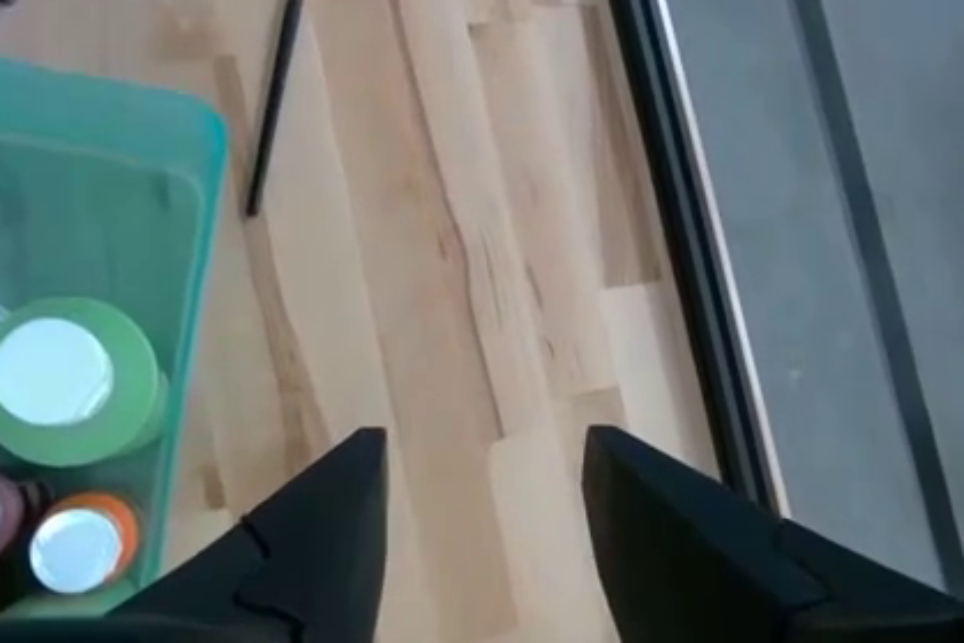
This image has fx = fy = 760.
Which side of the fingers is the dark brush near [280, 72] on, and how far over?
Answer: left 9.0 centimetres
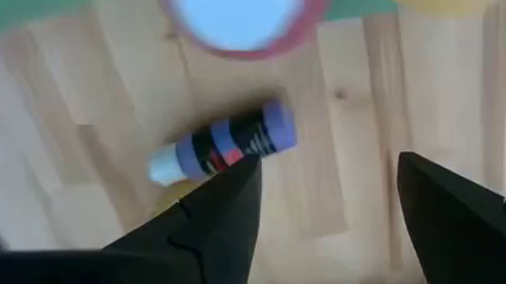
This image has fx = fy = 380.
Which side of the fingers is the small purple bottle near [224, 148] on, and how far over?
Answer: left 6.2 centimetres
